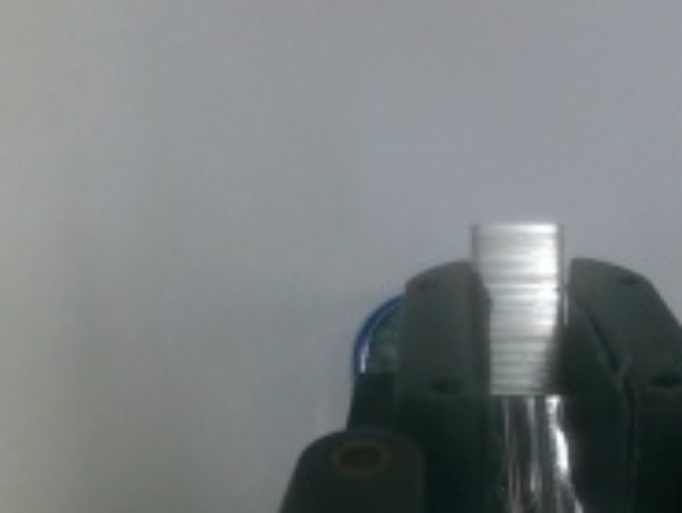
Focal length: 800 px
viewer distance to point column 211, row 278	18.2 centimetres
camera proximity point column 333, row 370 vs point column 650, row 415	point column 650, row 415
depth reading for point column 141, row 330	18.0 centimetres
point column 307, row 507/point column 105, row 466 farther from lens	point column 105, row 466
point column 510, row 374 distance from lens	9.9 centimetres
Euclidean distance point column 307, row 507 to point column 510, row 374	4.2 centimetres
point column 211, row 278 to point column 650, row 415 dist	12.5 centimetres
